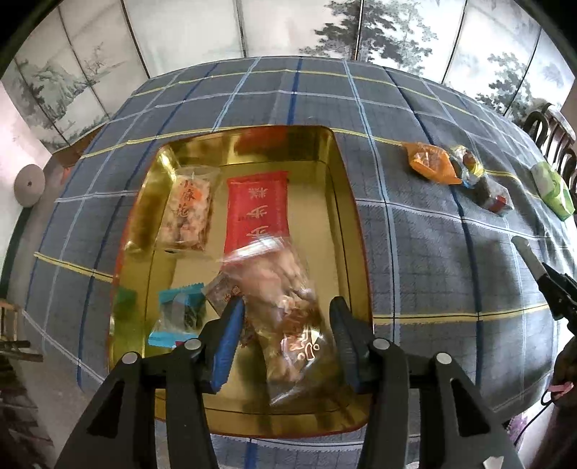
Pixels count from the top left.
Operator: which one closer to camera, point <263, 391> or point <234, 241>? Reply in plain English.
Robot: Going with point <263, 391>.
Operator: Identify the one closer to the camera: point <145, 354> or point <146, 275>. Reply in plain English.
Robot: The closer one is point <145, 354>.
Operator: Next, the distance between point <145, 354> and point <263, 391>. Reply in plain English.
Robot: Just about 10.6 cm.
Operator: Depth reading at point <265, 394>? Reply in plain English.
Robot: Approximately 13.7 cm.
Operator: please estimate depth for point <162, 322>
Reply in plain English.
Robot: 13.4 cm.
